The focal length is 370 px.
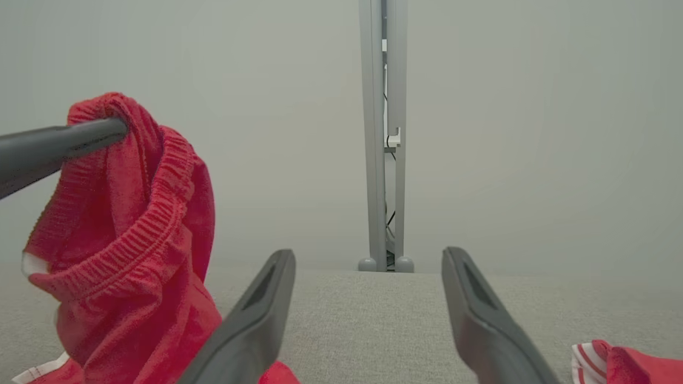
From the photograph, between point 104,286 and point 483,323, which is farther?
point 104,286

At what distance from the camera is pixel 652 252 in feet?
2.087

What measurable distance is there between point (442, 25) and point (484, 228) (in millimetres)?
364

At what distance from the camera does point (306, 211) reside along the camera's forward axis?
733 mm

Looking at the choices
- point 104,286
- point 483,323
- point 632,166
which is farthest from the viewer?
point 632,166

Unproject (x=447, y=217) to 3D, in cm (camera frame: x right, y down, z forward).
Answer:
(20.4, 5.0, 69.4)

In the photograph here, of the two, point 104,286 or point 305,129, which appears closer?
point 104,286

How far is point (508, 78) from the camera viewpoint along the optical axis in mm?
606

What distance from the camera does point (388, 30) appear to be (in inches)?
24.52

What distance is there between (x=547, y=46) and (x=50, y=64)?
2.884ft

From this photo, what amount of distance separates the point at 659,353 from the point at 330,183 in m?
0.543

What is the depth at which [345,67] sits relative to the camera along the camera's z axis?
643 millimetres

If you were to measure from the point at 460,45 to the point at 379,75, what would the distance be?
0.139 meters

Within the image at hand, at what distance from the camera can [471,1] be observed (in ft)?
1.923

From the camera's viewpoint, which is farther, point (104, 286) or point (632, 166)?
point (632, 166)

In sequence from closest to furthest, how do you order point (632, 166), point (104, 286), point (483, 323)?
1. point (483, 323)
2. point (104, 286)
3. point (632, 166)

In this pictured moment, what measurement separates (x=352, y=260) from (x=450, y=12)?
0.479m

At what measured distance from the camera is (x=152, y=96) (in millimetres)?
708

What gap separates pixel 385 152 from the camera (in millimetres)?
686

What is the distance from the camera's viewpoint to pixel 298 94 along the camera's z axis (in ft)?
2.194

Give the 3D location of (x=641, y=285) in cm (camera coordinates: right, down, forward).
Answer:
(35.1, 10.8, 39.2)

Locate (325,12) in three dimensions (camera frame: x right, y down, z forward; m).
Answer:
(-0.025, -0.291, 0.624)

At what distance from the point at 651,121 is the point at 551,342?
1.655 feet
